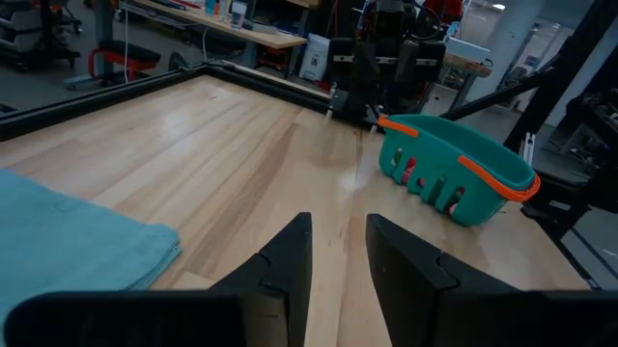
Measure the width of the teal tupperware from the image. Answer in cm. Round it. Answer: 21
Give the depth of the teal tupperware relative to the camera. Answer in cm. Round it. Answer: 45
